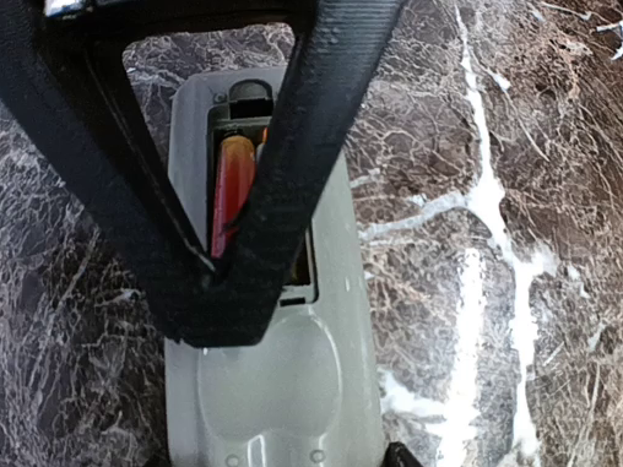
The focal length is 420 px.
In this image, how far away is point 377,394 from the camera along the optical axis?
0.291 ft

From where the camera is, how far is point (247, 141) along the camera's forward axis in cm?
10.7

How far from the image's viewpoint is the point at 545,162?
13.5 centimetres

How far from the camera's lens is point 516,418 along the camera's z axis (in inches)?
4.00

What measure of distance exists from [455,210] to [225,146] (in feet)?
0.234

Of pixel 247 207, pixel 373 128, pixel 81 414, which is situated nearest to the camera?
pixel 247 207

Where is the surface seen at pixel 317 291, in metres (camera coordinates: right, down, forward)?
(0.001, 0.013, 0.094)

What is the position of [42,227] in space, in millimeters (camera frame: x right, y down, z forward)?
(-87, -2, 117)

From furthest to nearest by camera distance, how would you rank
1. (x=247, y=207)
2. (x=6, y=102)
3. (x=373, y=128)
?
1. (x=373, y=128)
2. (x=247, y=207)
3. (x=6, y=102)

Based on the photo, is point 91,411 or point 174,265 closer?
point 174,265

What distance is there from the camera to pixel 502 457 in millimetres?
97

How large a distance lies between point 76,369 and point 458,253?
11.5 centimetres

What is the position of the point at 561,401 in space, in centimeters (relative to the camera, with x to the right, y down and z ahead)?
(7.5, 4.9, 10.3)

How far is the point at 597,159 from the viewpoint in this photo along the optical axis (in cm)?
13.7

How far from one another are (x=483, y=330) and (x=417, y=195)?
0.045m

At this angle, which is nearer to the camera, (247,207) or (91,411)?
(247,207)

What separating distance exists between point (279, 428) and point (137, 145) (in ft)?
0.203

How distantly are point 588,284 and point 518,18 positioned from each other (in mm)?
128

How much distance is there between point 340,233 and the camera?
10.3 cm

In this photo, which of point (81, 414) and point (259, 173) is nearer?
point (259, 173)

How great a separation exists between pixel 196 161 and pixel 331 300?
5.0 centimetres

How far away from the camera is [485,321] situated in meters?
0.112

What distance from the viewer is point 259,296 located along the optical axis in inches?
2.88
